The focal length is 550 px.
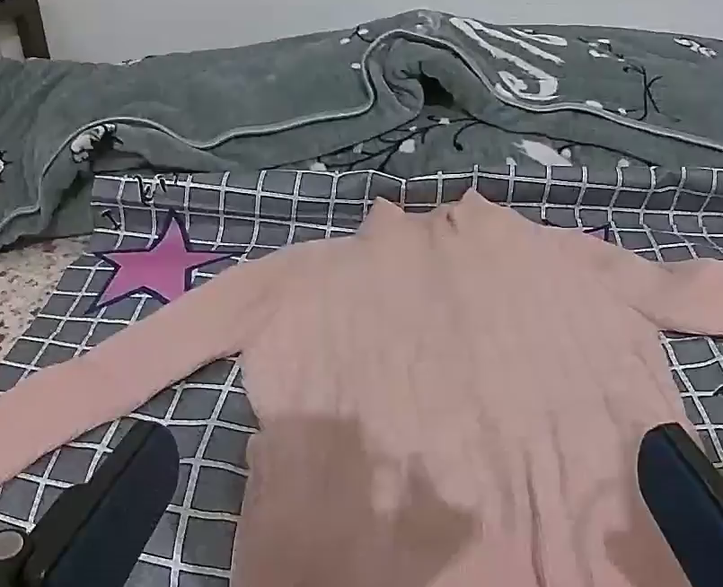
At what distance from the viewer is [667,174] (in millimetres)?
568

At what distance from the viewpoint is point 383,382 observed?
42.2 centimetres

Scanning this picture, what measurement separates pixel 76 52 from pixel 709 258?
126.7 cm

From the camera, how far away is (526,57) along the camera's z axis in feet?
2.29

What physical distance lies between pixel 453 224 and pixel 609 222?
0.20 meters

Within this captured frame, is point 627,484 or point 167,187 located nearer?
point 627,484

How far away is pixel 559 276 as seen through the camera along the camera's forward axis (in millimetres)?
527

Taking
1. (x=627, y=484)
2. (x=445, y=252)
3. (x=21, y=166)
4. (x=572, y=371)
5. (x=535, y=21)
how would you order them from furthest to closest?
(x=535, y=21) > (x=21, y=166) > (x=445, y=252) > (x=572, y=371) > (x=627, y=484)

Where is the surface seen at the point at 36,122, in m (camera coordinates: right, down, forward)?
(-0.486, -0.243, 0.685)

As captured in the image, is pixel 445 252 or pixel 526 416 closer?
pixel 526 416

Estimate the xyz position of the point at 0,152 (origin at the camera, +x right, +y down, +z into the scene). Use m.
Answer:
(-0.527, -0.195, 0.655)

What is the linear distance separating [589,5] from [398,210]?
0.59 metres

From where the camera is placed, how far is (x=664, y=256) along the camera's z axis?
1.802 feet

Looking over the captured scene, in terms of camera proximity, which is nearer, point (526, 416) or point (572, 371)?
point (526, 416)

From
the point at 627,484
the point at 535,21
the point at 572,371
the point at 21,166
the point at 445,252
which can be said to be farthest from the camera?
the point at 535,21

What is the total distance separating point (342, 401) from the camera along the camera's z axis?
0.41m

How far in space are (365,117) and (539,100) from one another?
22.0 cm

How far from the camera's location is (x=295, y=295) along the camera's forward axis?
0.53 metres

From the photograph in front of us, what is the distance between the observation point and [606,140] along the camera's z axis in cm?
60.6

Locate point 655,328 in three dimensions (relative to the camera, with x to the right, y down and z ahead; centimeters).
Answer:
(27.0, 3.5, 45.8)

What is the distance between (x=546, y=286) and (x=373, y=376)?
0.672ft

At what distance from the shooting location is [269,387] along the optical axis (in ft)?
1.39

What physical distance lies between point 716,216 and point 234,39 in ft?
2.97
